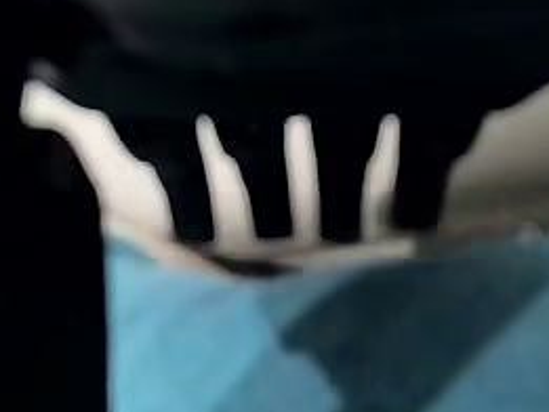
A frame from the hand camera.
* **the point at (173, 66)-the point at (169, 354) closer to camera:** The point at (173, 66).
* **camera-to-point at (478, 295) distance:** 10.8 centimeters.
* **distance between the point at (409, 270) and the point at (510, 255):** 1.9 centimeters.
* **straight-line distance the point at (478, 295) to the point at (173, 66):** 6.7 centimeters.
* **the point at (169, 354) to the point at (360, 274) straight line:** 4.6 centimeters.
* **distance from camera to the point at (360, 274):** 12.4 centimeters.
